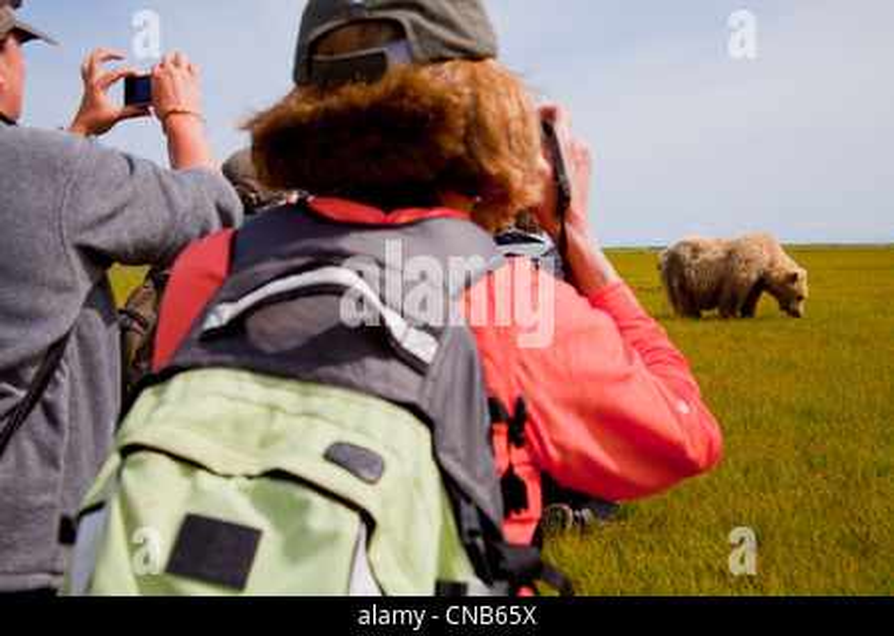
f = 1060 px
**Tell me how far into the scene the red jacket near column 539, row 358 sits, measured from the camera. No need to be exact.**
Around 99 centimetres.

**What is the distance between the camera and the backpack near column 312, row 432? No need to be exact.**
I'd say 91 centimetres.

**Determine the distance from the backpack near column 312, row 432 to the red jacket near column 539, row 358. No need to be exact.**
roughly 23 centimetres

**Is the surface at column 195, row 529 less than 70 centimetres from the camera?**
No

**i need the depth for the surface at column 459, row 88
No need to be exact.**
Looks like 103 centimetres.

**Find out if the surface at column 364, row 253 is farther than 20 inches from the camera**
Yes

